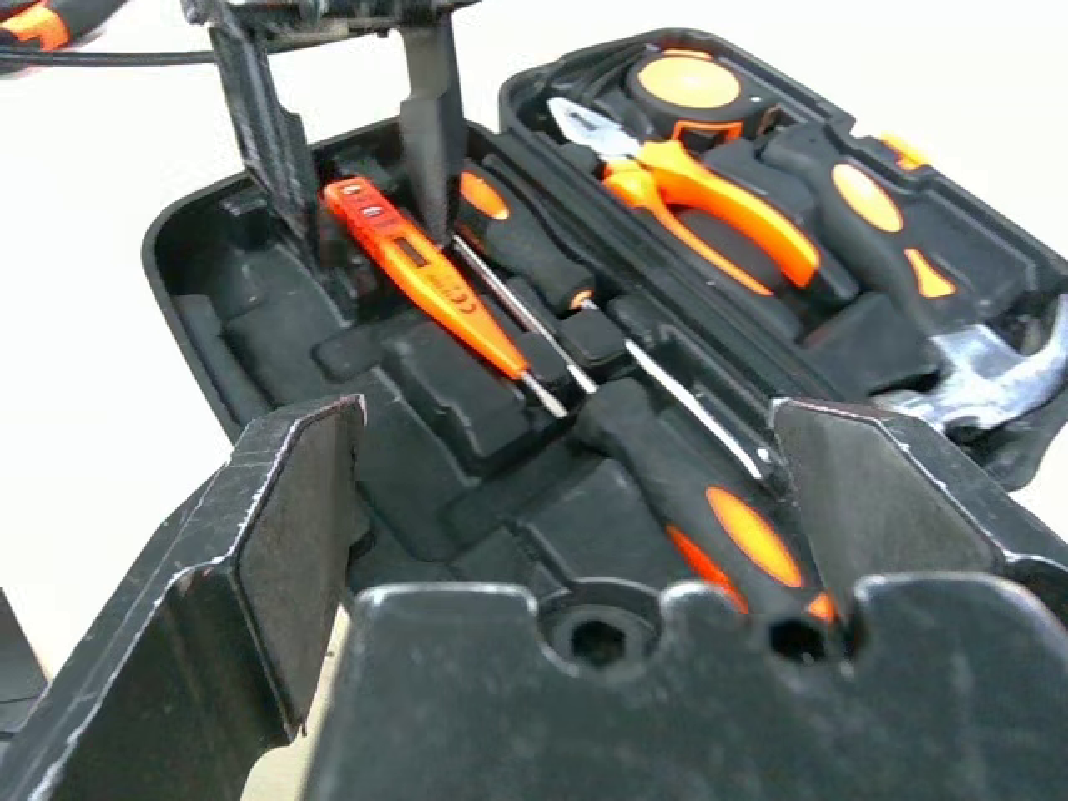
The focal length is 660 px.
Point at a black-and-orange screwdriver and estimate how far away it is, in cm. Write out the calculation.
Position in the image: (387, 234)
Endpoints: (431, 315), (467, 282)
Apparent size = sqrt((467 - 431)^2 + (315 - 282)^2) = 49 px
Actual size: about 1.6 cm
Depth = focal length * actual size / apparent size = 660 * 1.6 / 49 = 21.6 cm
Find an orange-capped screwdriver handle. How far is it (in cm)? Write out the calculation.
Position in the image: (688, 184)
Endpoints: (641, 151), (816, 271)
Apparent size = sqrt((816 - 641)^2 + (271 - 151)^2) = 212 px
Actual size: about 8.3 cm
Depth = focal length * actual size / apparent size = 660 * 8.3 / 212 = 25.8 cm
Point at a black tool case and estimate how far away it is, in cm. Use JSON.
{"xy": [469, 700], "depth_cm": 4.3}
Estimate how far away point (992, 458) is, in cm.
20.4
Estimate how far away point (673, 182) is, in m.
0.26
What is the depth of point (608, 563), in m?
0.18
